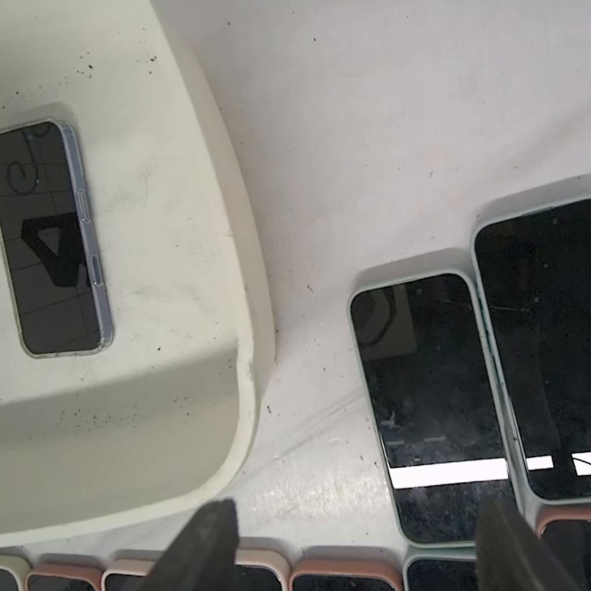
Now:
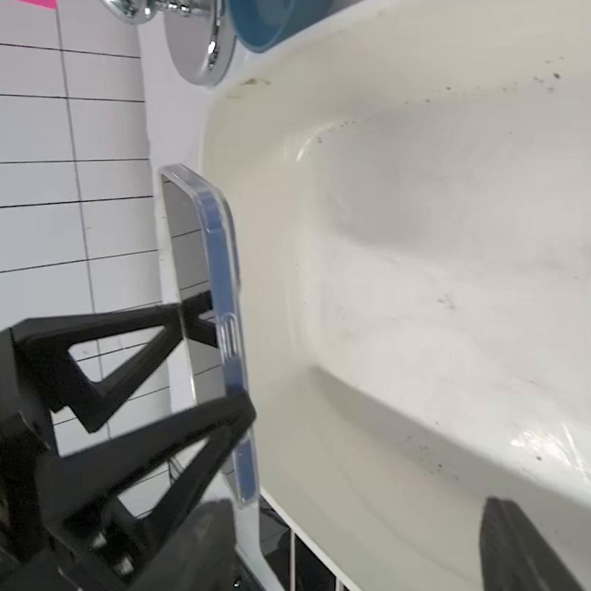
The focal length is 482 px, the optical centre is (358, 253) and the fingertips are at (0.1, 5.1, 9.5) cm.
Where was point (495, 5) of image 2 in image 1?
[10, 1]
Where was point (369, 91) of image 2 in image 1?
out of view
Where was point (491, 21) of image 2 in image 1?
[21, 22]
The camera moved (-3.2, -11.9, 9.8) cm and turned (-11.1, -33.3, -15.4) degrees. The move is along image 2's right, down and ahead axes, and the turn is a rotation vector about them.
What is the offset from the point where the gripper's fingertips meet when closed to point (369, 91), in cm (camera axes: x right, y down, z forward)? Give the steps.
Match in image 1: out of view, so can't triangulate
Depth ≈ 31.6 cm
Right of the camera ≈ 0.7 cm
Down from the camera ≈ -9.9 cm
Offset = (right, down, depth) - fingertips = (0.7, -9.9, 31.6) - (0.1, 5.1, 9.5) = (0.6, -15.0, 22.1) cm
Between the fingers? no
